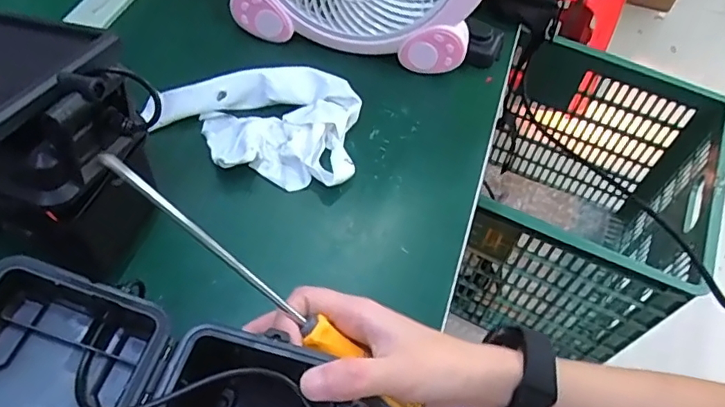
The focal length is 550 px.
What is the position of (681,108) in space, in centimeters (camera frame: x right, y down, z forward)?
(58.5, -17.5, 101.7)

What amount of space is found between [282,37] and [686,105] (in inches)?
32.03

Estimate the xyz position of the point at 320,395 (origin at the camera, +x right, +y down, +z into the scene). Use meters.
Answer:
(-0.022, 0.100, 0.286)

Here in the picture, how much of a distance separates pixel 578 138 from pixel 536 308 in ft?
1.304

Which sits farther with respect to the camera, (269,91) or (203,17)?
(203,17)

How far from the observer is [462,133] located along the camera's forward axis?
52.0 cm

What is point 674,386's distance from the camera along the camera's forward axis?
0.368 m

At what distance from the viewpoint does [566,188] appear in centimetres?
129.5

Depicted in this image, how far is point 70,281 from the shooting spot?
0.304 metres

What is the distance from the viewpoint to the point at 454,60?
53.0 cm

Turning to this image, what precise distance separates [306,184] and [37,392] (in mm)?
243

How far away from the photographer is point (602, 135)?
1.148 metres

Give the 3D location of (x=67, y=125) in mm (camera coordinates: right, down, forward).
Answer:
(-163, -43, 303)

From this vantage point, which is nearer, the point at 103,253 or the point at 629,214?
the point at 103,253

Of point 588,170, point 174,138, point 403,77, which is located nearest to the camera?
point 174,138

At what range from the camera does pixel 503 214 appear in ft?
2.781

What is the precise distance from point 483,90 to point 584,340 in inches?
26.09

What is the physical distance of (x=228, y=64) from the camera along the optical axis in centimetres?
58.1

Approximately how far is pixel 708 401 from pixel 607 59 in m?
0.820

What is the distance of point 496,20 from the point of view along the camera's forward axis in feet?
1.992

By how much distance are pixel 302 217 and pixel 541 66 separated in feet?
2.564

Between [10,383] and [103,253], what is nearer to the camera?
[10,383]

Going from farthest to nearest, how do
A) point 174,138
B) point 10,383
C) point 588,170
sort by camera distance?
point 588,170
point 174,138
point 10,383
